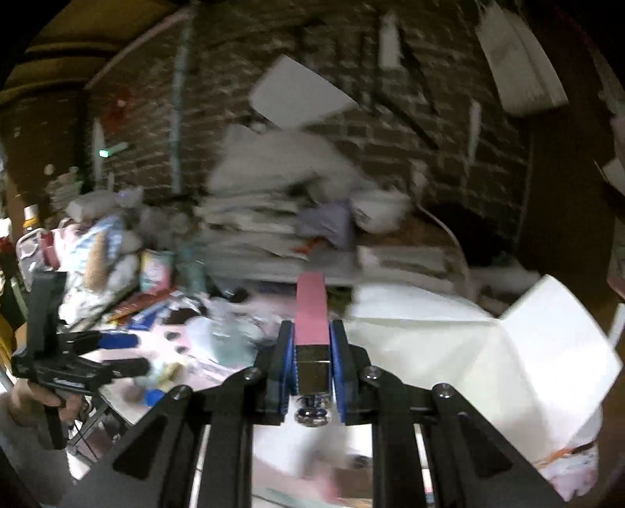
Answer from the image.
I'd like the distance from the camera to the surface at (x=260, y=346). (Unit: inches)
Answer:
13 in
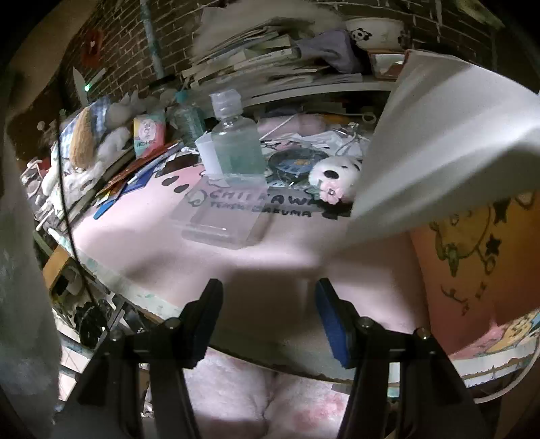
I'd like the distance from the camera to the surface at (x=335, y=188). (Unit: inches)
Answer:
6 in
